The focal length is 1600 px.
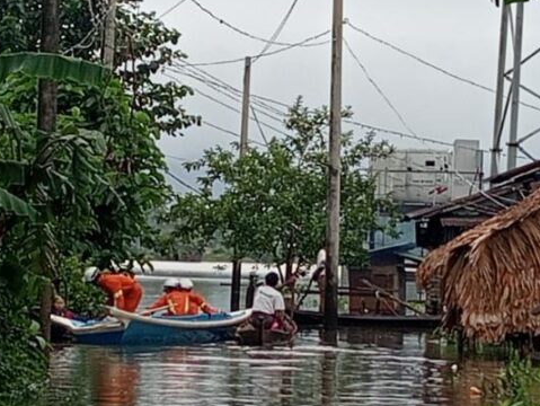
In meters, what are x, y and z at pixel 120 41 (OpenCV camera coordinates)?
(-3.50, -3.78, 37.58)

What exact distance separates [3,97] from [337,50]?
48.4 ft

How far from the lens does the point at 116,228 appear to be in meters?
29.9

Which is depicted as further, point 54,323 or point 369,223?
point 369,223

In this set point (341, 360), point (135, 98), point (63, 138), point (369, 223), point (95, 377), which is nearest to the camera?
point (63, 138)

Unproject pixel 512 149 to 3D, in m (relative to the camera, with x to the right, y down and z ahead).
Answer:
(4.63, -1.02, 30.67)

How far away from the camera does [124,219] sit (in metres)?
29.6

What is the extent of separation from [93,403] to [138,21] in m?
21.5

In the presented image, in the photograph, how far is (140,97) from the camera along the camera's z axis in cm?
3812

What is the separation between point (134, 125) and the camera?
3069 centimetres

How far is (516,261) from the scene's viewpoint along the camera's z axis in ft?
76.1

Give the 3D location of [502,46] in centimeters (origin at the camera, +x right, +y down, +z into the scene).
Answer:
(433, -291, 2997)

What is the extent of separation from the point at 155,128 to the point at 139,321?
14.2ft

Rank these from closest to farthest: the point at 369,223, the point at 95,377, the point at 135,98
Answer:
the point at 95,377 < the point at 135,98 < the point at 369,223

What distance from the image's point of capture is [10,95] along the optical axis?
28.8 m

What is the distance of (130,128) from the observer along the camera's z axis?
100 ft

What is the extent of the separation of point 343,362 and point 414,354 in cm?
410

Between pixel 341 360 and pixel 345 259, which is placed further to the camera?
pixel 345 259

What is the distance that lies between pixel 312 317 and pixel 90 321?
1172 centimetres

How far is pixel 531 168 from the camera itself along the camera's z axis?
31.9 meters

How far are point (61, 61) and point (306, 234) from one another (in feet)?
95.3

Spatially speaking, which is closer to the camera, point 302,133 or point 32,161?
point 32,161

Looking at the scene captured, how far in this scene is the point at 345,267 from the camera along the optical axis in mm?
52499
